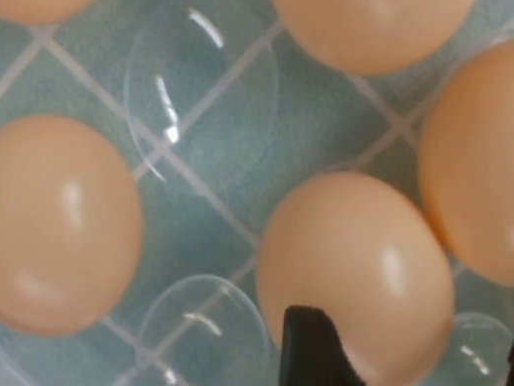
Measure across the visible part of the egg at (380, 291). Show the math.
Real size ≈ 4.6 cm
Edge pixels: (267, 227), (450, 331)
Apparent size = √((450 − 267)² + (331 − 227)²) = 210 px
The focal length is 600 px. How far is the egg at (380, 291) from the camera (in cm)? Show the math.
Depth = focal length × real size / apparent size = 600 × 4.6 / 210 = 13.1 cm
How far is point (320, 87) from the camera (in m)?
0.16
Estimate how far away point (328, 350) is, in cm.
9.3
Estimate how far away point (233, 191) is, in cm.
16.7
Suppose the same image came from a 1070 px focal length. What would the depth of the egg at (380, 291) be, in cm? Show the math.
Depth = focal length × real size / apparent size = 1070 × 4.6 / 210 = 23.4 cm
